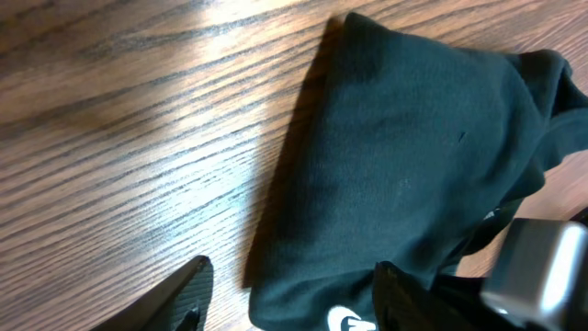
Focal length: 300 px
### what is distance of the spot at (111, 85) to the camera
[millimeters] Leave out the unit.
99

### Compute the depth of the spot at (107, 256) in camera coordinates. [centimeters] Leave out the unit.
12.7

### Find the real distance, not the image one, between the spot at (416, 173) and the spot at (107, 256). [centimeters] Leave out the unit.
14.9

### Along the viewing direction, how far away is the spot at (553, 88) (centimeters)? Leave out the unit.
16.4

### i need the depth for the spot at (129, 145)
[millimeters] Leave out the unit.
110

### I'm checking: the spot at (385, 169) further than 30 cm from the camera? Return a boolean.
false

